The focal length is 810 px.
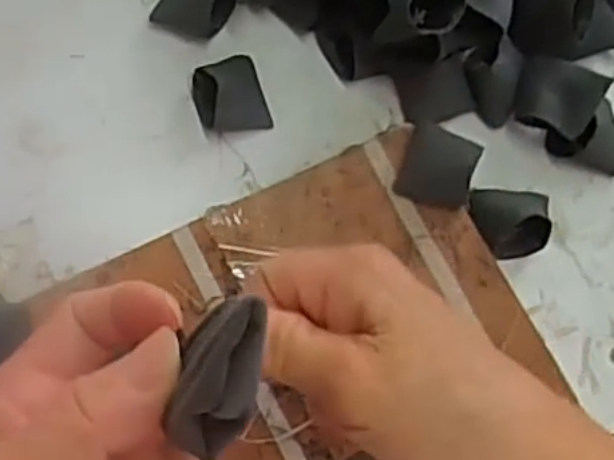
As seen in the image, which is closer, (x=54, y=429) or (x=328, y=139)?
(x=54, y=429)

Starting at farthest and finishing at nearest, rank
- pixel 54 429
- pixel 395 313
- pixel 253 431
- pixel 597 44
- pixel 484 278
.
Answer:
pixel 597 44
pixel 484 278
pixel 253 431
pixel 395 313
pixel 54 429

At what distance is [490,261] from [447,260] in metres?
0.022

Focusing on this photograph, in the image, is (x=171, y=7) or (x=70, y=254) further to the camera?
(x=171, y=7)

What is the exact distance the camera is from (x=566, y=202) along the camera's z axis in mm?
456

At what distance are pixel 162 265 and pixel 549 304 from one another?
19.8 cm

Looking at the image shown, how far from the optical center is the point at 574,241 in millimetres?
449

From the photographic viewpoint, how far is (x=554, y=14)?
1.460ft

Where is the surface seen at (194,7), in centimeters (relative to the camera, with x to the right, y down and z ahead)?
(-6.2, -12.1, 44.3)

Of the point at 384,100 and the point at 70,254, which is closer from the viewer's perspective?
the point at 70,254

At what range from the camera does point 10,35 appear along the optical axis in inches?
17.04

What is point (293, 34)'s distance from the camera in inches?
18.12

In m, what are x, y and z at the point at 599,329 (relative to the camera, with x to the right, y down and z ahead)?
(0.145, 0.051, 0.437)

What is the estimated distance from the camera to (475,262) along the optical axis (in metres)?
0.422

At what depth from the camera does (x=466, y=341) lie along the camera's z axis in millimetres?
244

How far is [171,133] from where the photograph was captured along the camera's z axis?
1.412 ft

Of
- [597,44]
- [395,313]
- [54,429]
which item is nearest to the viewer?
[54,429]

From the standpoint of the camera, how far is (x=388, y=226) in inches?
16.47

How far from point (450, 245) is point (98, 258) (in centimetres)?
17.6

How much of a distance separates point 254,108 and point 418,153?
8.7cm

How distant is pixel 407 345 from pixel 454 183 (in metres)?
0.201

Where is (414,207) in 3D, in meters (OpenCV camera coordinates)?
(0.052, -0.011, 0.425)

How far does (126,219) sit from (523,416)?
0.241 meters
